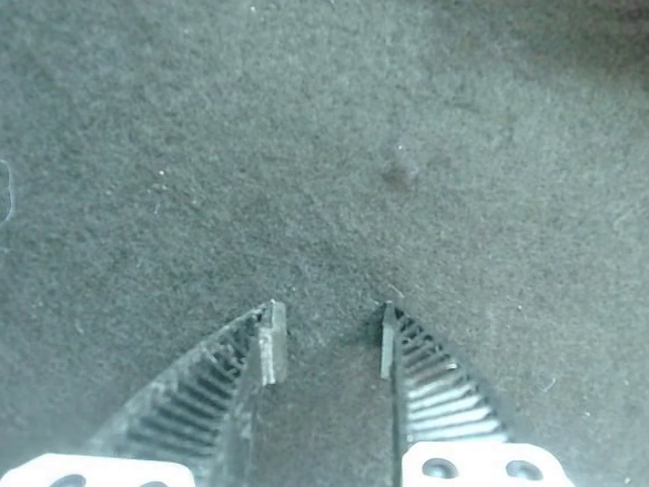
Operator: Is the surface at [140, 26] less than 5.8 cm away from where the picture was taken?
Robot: no
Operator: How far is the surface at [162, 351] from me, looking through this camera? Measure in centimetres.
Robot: 14.9 cm
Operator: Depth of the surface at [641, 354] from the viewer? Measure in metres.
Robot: 0.153 m
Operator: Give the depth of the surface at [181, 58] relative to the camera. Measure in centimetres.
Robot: 14.1 cm
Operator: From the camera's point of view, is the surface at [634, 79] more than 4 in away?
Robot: yes
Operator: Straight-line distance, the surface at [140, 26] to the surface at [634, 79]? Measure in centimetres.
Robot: 14.1 cm
